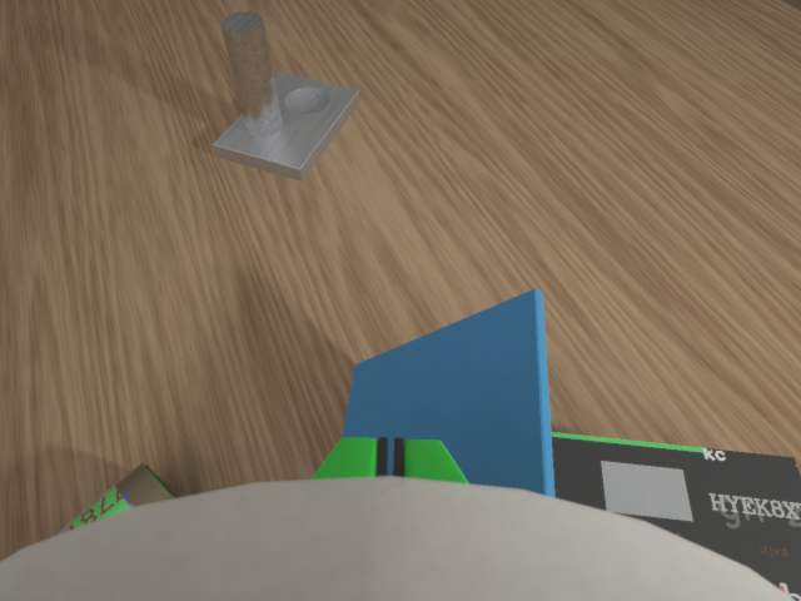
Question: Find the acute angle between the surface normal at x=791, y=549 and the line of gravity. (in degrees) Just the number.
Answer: 0

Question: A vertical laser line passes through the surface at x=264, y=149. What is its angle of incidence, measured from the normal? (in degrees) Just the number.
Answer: 0

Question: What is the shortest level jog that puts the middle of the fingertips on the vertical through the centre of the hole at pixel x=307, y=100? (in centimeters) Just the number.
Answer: 25

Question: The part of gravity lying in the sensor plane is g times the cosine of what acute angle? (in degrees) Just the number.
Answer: 54

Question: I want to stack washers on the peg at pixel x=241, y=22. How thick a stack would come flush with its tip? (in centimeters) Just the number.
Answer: 6

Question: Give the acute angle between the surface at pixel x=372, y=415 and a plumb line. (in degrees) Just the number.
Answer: 45

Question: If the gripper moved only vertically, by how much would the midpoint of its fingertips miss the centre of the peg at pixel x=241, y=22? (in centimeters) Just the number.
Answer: 23

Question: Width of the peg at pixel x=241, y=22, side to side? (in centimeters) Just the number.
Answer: 2

